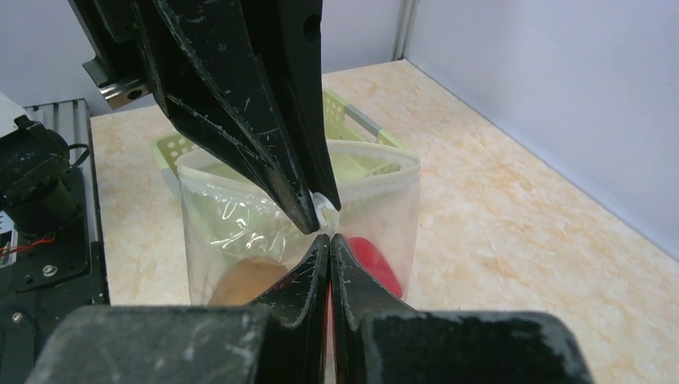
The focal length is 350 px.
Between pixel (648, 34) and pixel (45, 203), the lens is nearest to pixel (45, 203).
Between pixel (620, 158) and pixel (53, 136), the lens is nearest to pixel (53, 136).
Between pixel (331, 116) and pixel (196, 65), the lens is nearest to pixel (196, 65).
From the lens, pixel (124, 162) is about 21.4 inches away.
